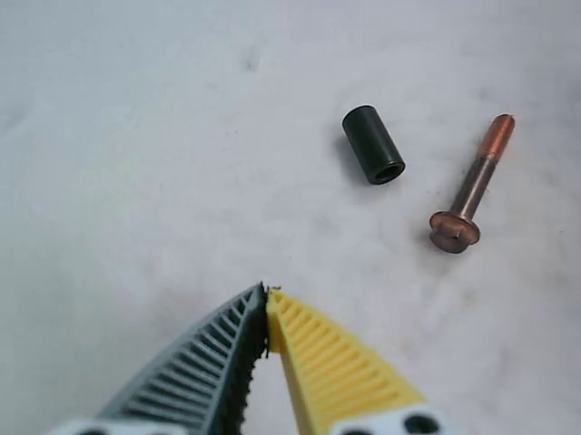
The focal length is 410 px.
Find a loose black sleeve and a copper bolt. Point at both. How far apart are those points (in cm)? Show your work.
Loose black sleeve: pixel (372, 146), depth ≈ 18.7 cm
Copper bolt: pixel (472, 186), depth ≈ 17.8 cm
Gap in the image plane ≈ 4.6 cm
Depth gap = 18.7 − 17.8 = 0.9 cm
Straight-line distance = √(gap in the image plane² + depth gap²) = √(4.6² + 0.9²) = 4.7 cm
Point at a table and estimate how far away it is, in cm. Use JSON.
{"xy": [137, 136], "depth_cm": 22.8}
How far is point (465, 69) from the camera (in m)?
0.219
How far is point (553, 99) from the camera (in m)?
0.205
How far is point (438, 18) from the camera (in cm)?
23.7
